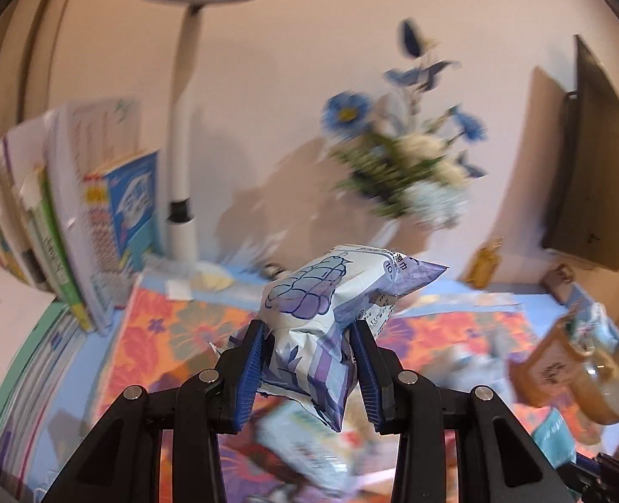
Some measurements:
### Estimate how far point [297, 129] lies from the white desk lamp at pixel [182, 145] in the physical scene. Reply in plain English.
About 16.9 centimetres.

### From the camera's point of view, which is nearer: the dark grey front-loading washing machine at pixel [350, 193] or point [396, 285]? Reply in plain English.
I can't answer that: there isn't a dark grey front-loading washing machine in the photo.

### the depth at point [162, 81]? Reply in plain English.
I'd estimate 29.1 centimetres.

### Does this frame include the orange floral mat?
yes

